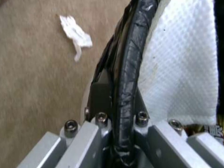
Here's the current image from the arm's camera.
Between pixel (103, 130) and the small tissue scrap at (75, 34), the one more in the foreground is pixel (103, 130).
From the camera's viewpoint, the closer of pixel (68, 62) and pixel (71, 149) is pixel (71, 149).
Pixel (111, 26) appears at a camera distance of 61 centimetres.
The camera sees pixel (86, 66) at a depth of 48 centimetres.
